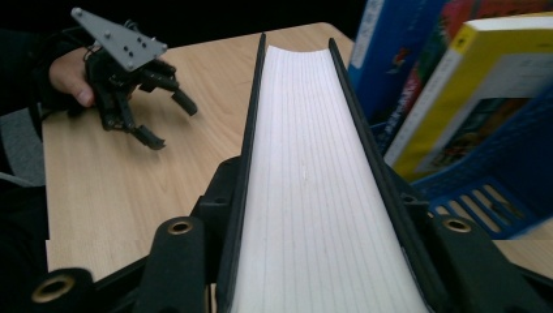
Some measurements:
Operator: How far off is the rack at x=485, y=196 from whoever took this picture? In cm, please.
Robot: 38.9 centimeters
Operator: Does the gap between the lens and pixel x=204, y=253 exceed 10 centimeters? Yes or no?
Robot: No
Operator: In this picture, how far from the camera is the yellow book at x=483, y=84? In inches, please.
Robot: 9.8 inches
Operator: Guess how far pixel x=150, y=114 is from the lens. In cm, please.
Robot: 43.1 centimeters
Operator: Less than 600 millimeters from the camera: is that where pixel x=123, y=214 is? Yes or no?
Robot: Yes
